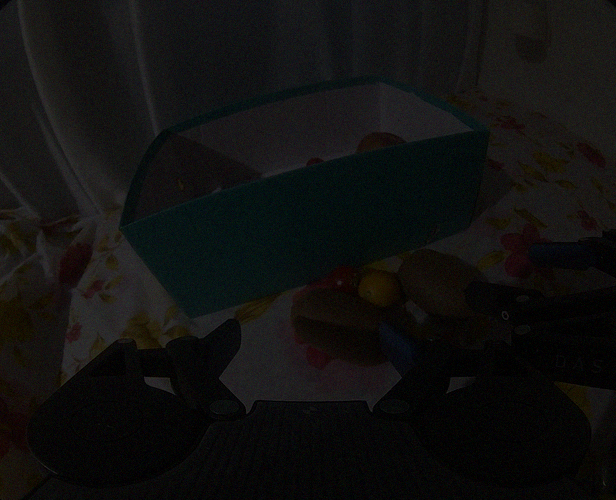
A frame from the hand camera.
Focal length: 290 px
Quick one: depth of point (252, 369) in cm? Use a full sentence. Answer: Seen from the camera, point (252, 369) lies at a depth of 19.6 cm.
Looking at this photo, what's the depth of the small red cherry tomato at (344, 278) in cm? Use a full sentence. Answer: From the lens, the small red cherry tomato at (344, 278) is about 21.3 cm away.
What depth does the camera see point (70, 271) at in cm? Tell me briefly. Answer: Looking through the camera, point (70, 271) is about 30.4 cm away.
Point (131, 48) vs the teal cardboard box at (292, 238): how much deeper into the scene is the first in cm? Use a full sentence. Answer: Seen from the camera, point (131, 48) lies further off than the teal cardboard box at (292, 238) by about 5.8 cm.
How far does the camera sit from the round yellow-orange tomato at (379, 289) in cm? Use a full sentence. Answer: The z-distance from the camera to the round yellow-orange tomato at (379, 289) is 20.0 cm.
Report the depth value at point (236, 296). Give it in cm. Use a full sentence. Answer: Seen from the camera, point (236, 296) lies at a depth of 23.0 cm.
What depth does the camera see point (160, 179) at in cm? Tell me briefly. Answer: The range from the camera to point (160, 179) is 26.8 cm.
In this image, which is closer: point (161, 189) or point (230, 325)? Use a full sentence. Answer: Between point (161, 189) and point (230, 325), the one closer to the camera is point (230, 325).
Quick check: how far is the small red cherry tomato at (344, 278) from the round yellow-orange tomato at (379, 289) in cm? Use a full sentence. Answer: The distance from the small red cherry tomato at (344, 278) to the round yellow-orange tomato at (379, 289) is 2.9 cm.
